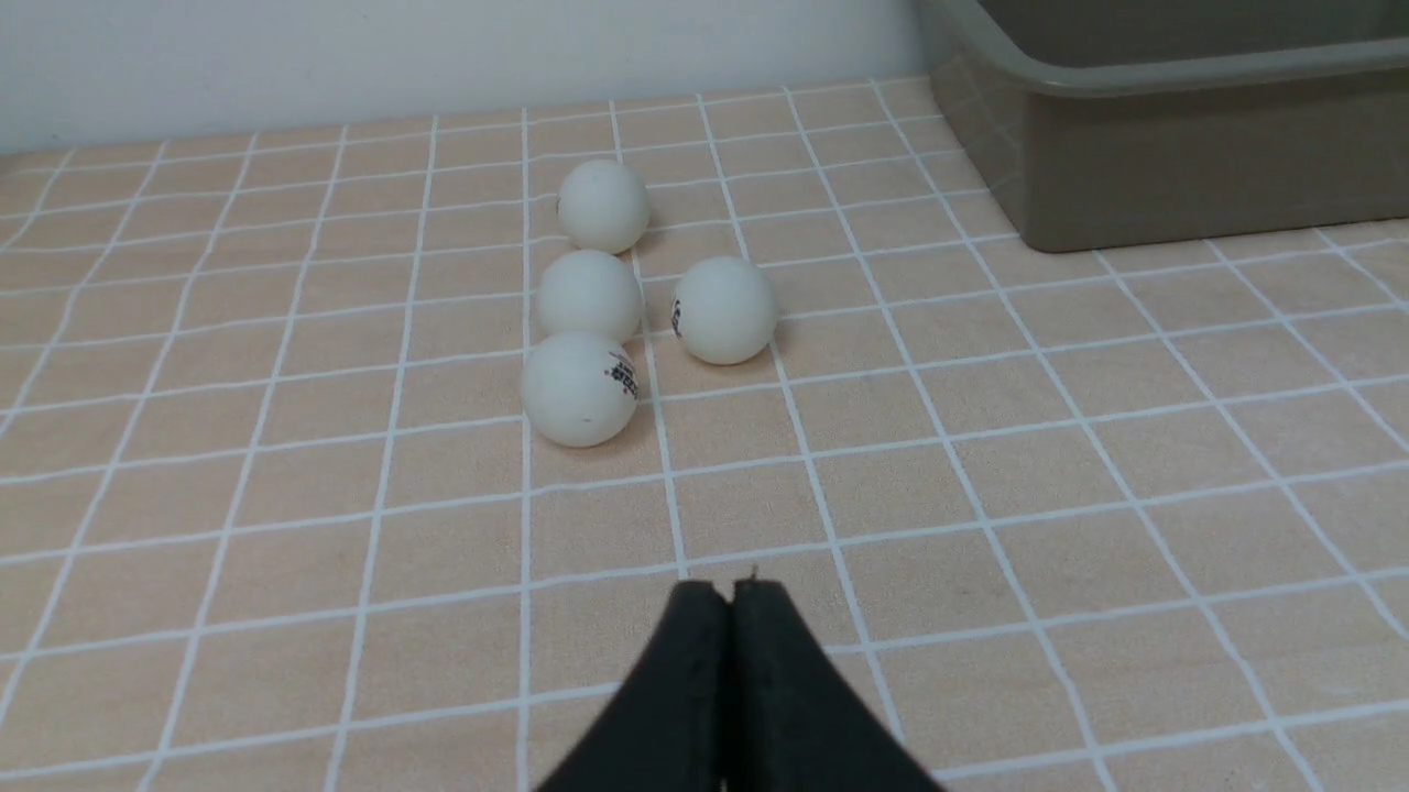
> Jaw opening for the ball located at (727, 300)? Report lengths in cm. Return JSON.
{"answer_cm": 3.9}
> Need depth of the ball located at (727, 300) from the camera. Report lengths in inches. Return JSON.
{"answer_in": 14.0}
